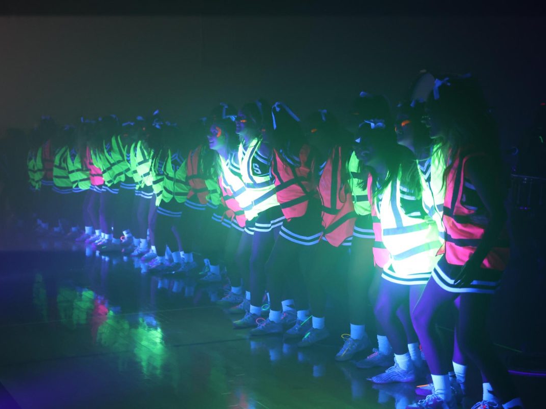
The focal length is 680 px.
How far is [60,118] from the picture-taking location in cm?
1360

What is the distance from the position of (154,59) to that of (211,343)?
7734 millimetres

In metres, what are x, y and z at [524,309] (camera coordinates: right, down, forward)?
(2.50, 1.05, 6.74)

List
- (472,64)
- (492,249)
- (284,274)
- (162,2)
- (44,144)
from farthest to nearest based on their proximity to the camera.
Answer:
1. (44,144)
2. (162,2)
3. (472,64)
4. (284,274)
5. (492,249)

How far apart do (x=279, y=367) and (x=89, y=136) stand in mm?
7485

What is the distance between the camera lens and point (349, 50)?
8211mm

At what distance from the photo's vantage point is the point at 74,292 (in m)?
7.80

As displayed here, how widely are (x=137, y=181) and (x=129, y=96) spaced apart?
3252 mm

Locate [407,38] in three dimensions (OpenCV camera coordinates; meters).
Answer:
(1.49, -1.85, 7.52)

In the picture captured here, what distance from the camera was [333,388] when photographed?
4.57 metres

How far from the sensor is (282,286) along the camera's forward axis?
5.87m

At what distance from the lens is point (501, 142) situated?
7.67 meters

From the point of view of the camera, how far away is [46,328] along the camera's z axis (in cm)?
620

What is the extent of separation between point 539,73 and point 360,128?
135 inches

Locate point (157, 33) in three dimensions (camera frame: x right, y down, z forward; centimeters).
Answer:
(-203, -301, 1196)

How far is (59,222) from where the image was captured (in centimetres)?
1349

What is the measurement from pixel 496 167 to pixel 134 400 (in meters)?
2.64

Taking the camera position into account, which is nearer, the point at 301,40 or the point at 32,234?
the point at 301,40

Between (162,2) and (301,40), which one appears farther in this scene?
(162,2)

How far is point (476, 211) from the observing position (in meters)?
3.57

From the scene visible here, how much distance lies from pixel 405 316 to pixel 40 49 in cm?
1050

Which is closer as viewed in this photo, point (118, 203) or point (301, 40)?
point (301, 40)

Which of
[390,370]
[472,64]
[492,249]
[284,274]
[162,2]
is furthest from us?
[162,2]
